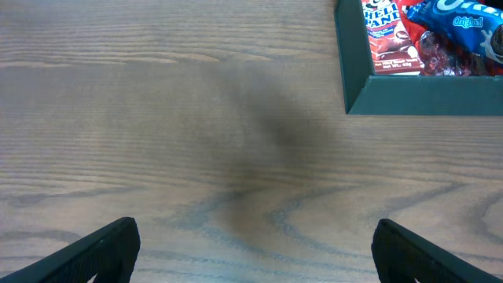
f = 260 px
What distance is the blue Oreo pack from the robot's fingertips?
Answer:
Estimated at 33.5 centimetres.
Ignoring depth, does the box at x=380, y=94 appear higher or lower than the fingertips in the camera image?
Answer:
In the camera image, the box at x=380, y=94 appears higher than the fingertips.
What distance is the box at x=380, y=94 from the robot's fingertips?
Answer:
Estimated at 24.1 centimetres.
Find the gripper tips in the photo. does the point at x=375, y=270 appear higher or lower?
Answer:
The point at x=375, y=270 is lower in the photo.
